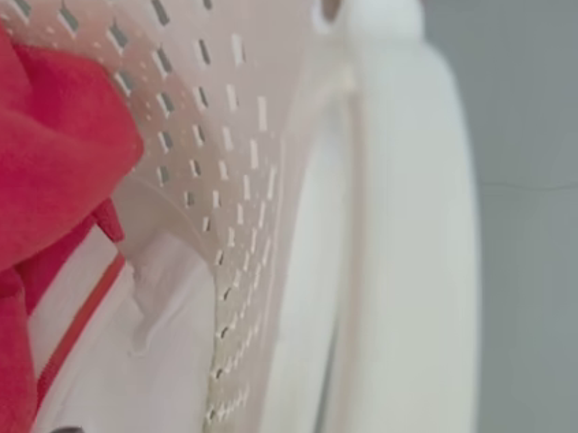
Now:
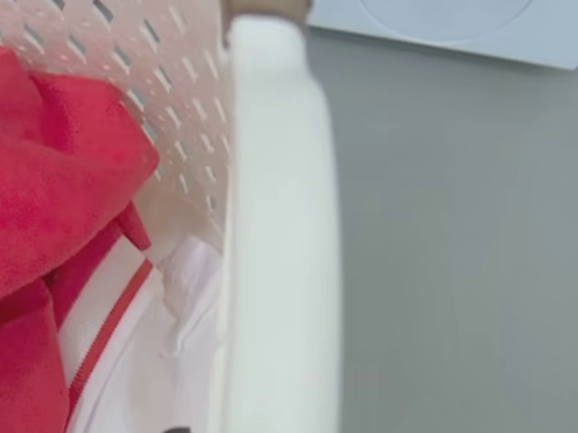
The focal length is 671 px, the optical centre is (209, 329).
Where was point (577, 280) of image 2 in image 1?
out of view
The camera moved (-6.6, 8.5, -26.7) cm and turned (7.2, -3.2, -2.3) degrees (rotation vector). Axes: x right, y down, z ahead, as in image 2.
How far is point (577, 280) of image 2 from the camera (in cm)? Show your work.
Same point in image 1: out of view, so can't triangulate
Depth by eye ≈ 45.0 cm
